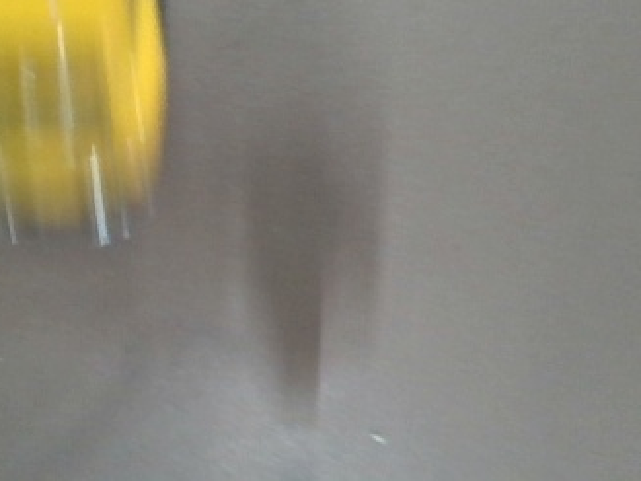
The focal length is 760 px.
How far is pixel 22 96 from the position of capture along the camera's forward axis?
11.2 cm

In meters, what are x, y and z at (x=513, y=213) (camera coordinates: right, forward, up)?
(0.043, 0.180, 0.006)

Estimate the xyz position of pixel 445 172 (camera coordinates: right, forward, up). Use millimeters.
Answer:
(27, 174, 15)

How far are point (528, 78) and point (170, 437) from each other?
11.4cm

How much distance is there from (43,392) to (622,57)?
0.491 feet

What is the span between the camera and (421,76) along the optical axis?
0.169 m

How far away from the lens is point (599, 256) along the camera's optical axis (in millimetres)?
187

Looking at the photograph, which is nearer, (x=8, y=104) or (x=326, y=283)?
(x=8, y=104)

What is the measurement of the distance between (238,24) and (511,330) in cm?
9.5

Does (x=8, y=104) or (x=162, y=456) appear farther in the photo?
(x=162, y=456)

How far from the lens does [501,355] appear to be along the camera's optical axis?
0.186m

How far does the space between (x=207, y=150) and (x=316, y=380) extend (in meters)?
0.059

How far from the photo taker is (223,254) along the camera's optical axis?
16.7cm

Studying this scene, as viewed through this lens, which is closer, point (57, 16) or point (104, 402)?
point (57, 16)

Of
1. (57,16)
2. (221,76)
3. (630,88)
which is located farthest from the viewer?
(630,88)

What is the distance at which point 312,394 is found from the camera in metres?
0.178

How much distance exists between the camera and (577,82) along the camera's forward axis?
17.7 centimetres

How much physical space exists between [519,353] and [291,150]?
2.90 inches

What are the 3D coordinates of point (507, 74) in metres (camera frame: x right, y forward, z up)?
(0.040, 0.173, 0.036)

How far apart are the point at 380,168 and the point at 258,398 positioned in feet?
0.195

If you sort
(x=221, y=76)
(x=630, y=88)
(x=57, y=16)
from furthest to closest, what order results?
(x=630, y=88)
(x=221, y=76)
(x=57, y=16)

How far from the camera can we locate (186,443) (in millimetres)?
174

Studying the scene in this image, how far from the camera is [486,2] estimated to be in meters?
0.169
